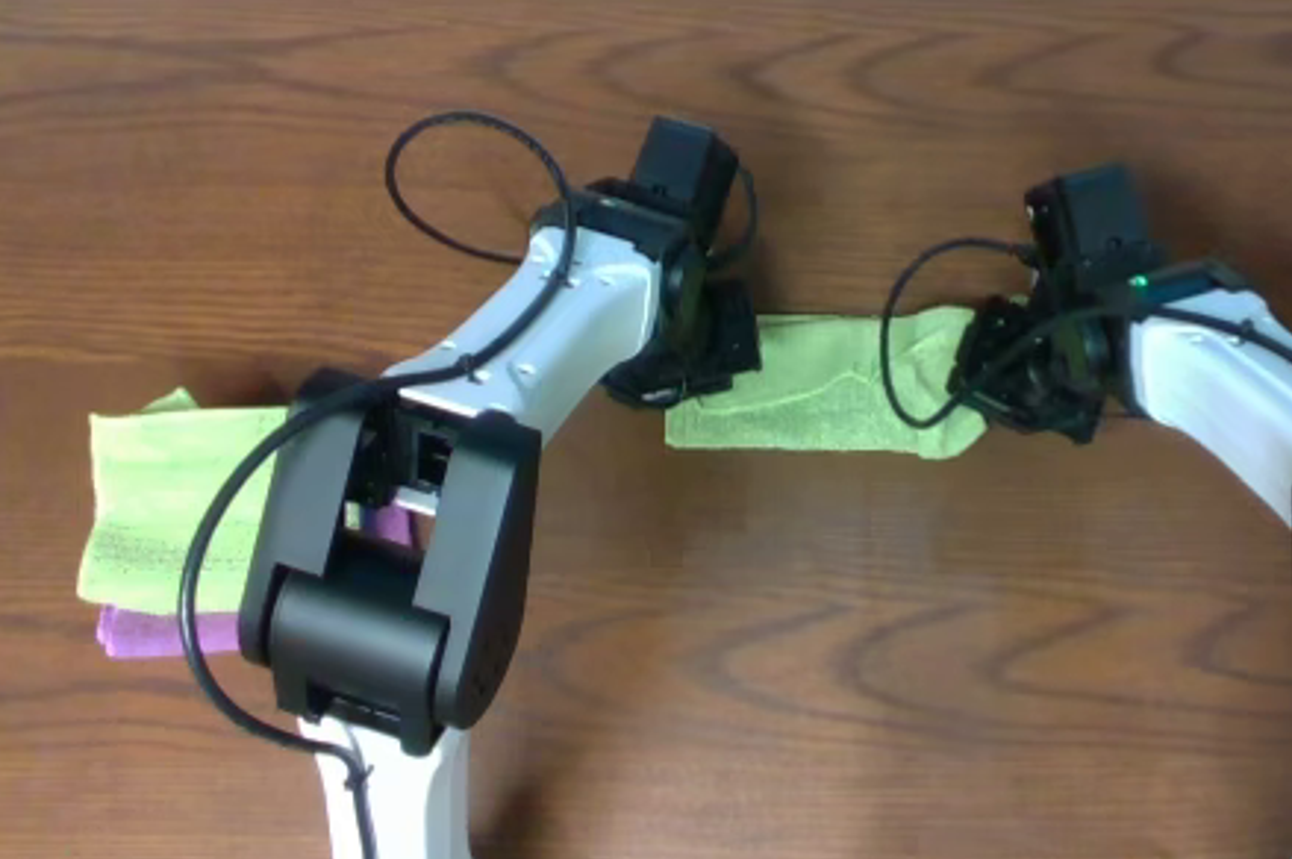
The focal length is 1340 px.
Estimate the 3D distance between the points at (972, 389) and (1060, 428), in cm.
6.4
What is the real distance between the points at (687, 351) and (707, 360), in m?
0.037
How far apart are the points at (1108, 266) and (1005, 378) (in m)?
0.126
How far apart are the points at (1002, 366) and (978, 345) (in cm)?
2.0
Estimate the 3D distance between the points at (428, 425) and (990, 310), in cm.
41.5
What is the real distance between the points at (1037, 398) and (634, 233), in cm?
27.9
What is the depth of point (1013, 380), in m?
0.829
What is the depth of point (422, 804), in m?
0.582
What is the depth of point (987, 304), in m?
0.839
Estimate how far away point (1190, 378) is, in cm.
62.3
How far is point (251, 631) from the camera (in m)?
0.515
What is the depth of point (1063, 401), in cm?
80.7
